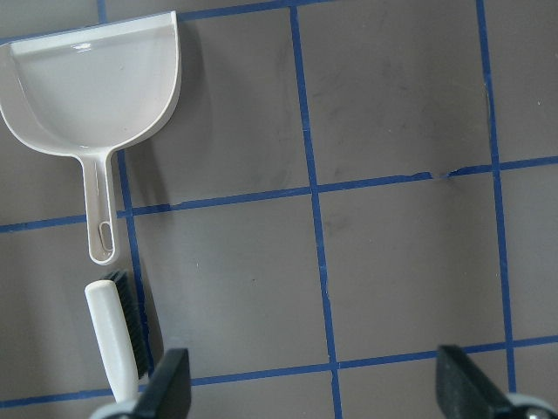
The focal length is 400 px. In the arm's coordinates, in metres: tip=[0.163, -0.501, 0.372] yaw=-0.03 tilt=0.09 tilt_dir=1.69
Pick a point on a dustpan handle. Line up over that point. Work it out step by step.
Dustpan handle: pixel (98, 174)
Going straight down, the gripper lands at: (294, 251)
Gap right in the picture ≈ -0.229 m
Gap up in the picture ≈ 0.100 m
Picture right, in the arm's axes = (cos(yaw), sin(yaw)) = (cos(-0.03), sin(-0.03)) = (1.000, -0.030)
Picture up, in the arm's axes = (-sin(yaw), cos(yaw)) = (0.030, 1.000)
Move = gap right * picture right + gap up * picture up = -0.229 * (1.000, -0.030) + 0.100 * (0.030, 1.000) = (-0.226, 0.107) m
Target = tip + move = (0.163, -0.501) + (-0.226, 0.107) = (-0.063, -0.394) m
Length of the move = sqrt((-0.226)^2 + 0.107^2) = 0.250 m
Lined up before the move (within 0.02 m)? 0.250 >= 0.02, so no
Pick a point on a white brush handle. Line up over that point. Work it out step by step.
White brush handle: pixel (101, 294)
Going straight down, the gripper lands at: (294, 251)
Gap right in the picture ≈ -0.231 m
Gap up in the picture ≈ -0.042 m
Picture right, in the arm's axes = (cos(yaw), sin(yaw)) = (cos(-0.03), sin(-0.03)) = (1.000, -0.030)
Picture up, in the arm's axes = (-sin(yaw), cos(yaw)) = (0.030, 1.000)
Move = gap right * picture right + gap up * picture up = -0.231 * (1.000, -0.030) + (-0.042) * (0.030, 1.000) = (-0.232, -0.035) m
Target = tip + move = (0.163, -0.501) + (-0.232, -0.035) = (-0.069, -0.536) m
Length of the move = sqrt((-0.232)^2 + (-0.035)^2) = 0.235 m
Lined up before the move (within 0.02 m)? 0.235 >= 0.02, so no
